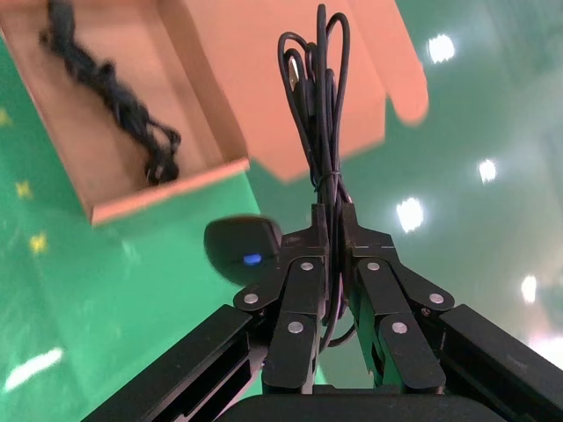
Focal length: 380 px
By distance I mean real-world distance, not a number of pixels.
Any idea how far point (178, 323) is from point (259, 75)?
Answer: 30 cm
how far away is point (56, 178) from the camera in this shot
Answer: 41 cm
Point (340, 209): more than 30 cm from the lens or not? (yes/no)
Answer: no
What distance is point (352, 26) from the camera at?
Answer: 43 cm
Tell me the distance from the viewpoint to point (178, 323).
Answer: 44 cm
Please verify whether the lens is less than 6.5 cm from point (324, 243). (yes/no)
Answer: no
